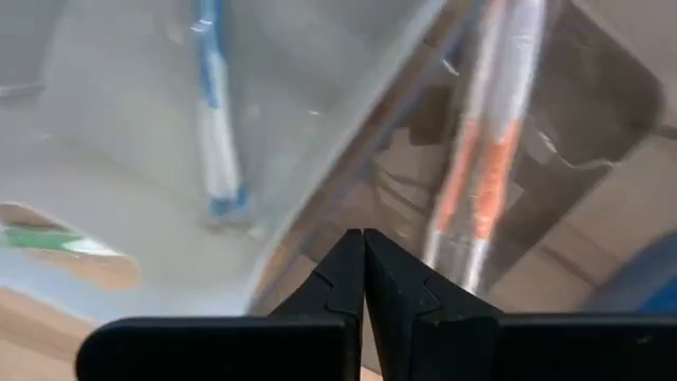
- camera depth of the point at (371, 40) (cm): 15.3
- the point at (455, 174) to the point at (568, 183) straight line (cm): 6.1
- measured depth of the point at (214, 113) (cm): 16.7
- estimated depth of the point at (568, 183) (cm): 18.0
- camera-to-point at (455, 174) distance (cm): 17.7
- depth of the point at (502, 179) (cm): 17.7
